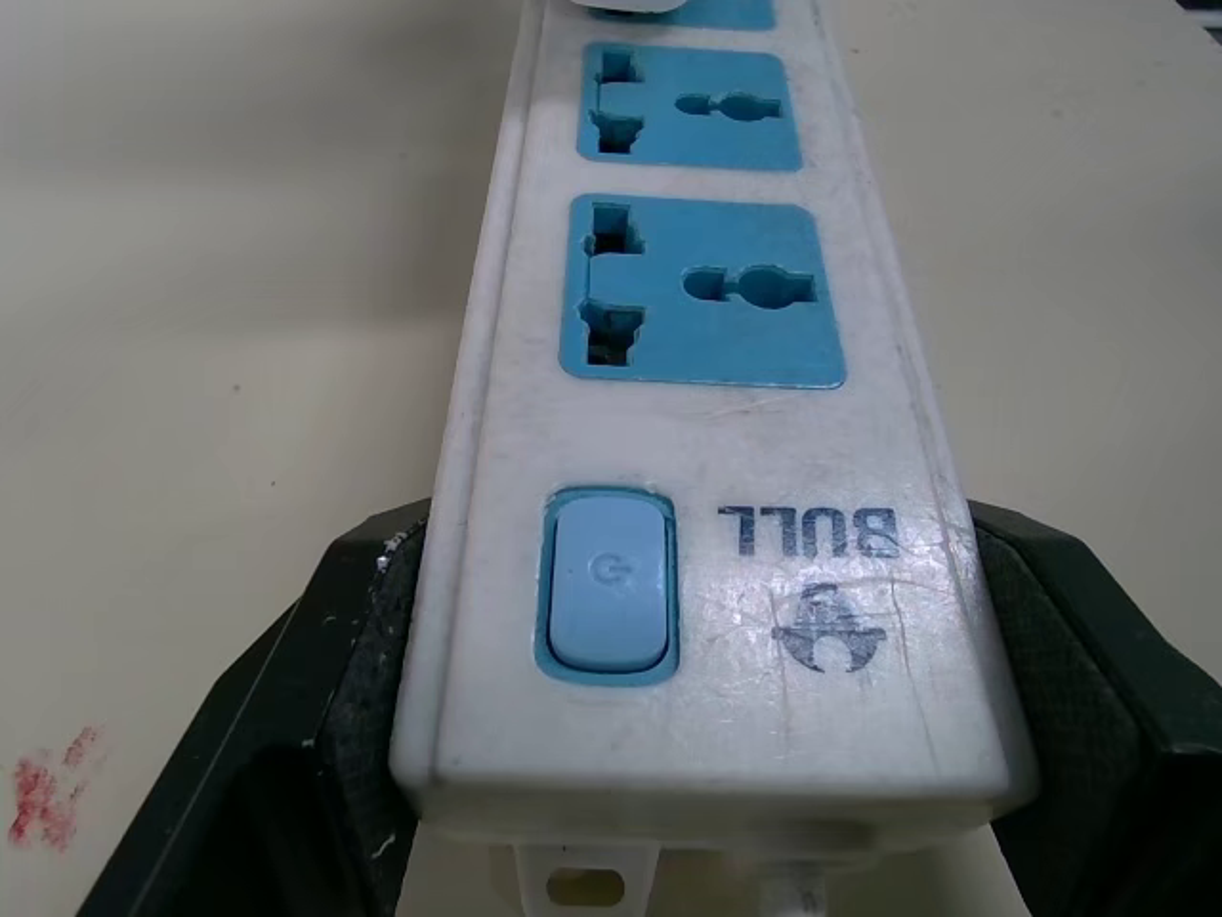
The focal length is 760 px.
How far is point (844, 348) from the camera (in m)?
0.09
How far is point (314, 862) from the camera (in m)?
0.06
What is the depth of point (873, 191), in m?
0.11
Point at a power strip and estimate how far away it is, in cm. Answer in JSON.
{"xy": [707, 629], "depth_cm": 6.9}
